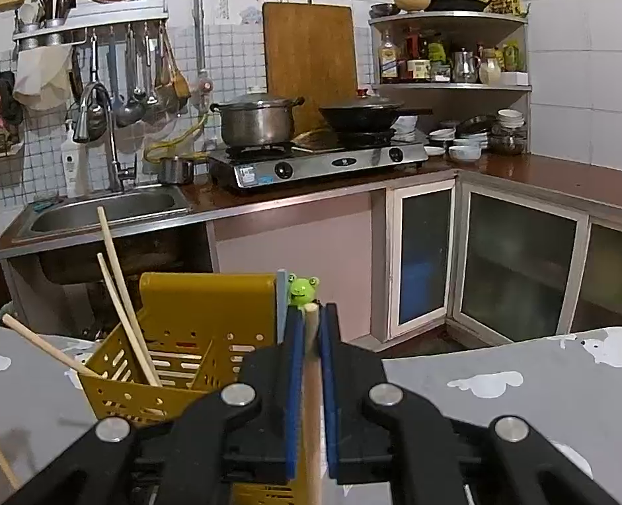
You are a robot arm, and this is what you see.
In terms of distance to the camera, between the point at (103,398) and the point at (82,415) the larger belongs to the point at (82,415).
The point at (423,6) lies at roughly 1.49 m from the camera.
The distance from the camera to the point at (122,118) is 1.27 m.
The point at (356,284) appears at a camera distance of 1.45 m.
